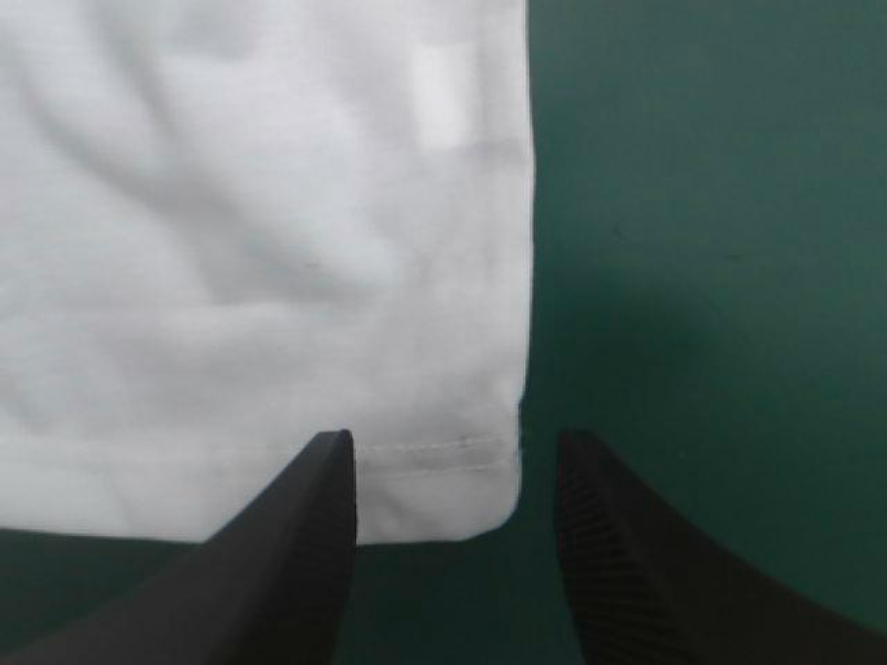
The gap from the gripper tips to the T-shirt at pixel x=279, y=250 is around 5.9 centimetres.
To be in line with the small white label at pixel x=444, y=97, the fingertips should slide 0.1 centimetres to the left.
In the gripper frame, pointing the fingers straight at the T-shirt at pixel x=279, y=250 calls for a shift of 3.5 centimetres to the left and 3.3 centimetres up.
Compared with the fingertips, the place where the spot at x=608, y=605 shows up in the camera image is lower.
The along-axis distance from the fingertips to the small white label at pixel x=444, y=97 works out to 4.1 centimetres.
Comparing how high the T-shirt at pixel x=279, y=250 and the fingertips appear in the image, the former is higher.
